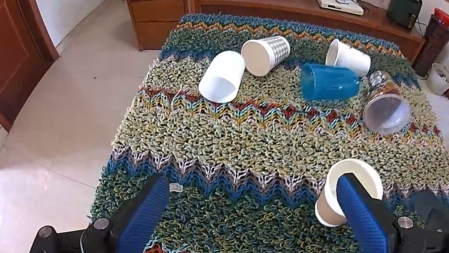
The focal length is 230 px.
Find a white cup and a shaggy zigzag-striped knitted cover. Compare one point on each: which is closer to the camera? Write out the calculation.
White cup: pixel (220, 81), depth ~ 36.0 cm
Shaggy zigzag-striped knitted cover: pixel (238, 248), depth ~ 24.6 cm
Comparison: 24.6 < 36.0
Closer: shaggy zigzag-striped knitted cover
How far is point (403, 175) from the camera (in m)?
0.314
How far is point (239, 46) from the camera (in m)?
0.496
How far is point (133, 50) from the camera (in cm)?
149.1
